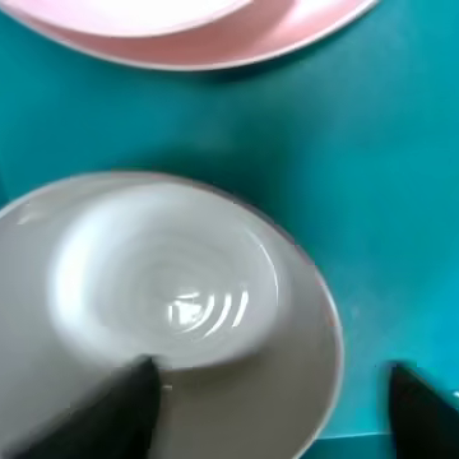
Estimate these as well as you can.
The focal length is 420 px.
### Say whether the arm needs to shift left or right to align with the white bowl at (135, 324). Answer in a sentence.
The white bowl at (135, 324) is positioned to the gripper's left.

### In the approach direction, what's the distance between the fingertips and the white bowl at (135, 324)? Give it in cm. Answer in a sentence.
In the gripper's forward direction, the gap from the tips to the white bowl at (135, 324) measures 6.3 cm.

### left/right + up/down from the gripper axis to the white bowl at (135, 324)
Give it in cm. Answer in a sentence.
To line the gripper up with the white bowl at (135, 324) in its own frame, it should move 5.6 cm left and 3.6 cm down.

